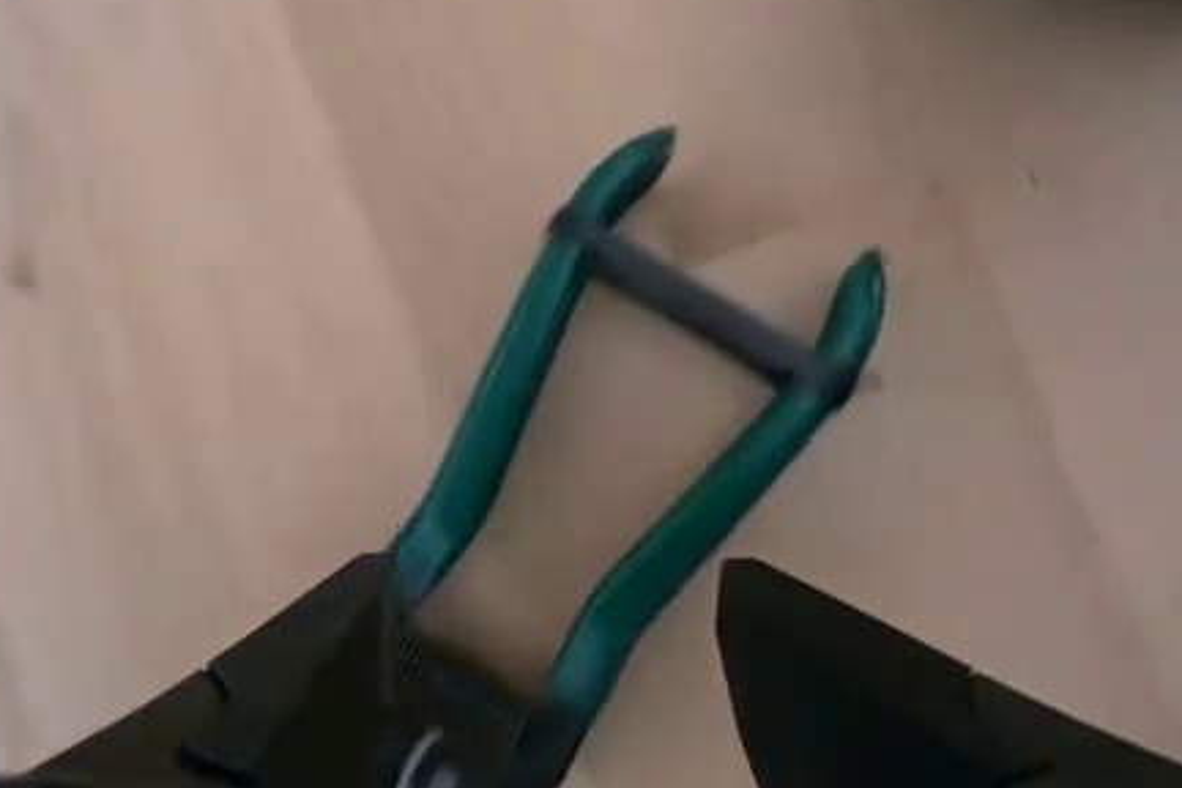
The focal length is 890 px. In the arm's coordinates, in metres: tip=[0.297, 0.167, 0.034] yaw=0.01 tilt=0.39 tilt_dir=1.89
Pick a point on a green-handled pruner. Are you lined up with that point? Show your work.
Green-handled pruner: pixel (701, 518)
Spot straight below the gripper: (577, 561)
Offset right in the image ≈ 0.020 m
Offset up in the image ≈ 0.008 m
Image right, in the arm's axes = (cos(yaw), sin(yaw)) = (cos(0.01), sin(0.01)) = (1.000, 0.010)
Image up, in the arm's axes = (-sin(yaw), cos(yaw)) = (-0.010, 1.000)
Move = offset right × image right + offset up × image up = 0.020 × (1.000, 0.010) + 0.008 × (-0.010, 1.000) = (0.020, 0.008) m
New position = tip + move = (0.297, 0.167) + (0.020, 0.008) = (0.317, 0.175) m
Distance to move = √(0.020² + 0.008²) = 0.022 m
Lined up (within 0.02 m)? 0.022 ≥ 0.02, so no
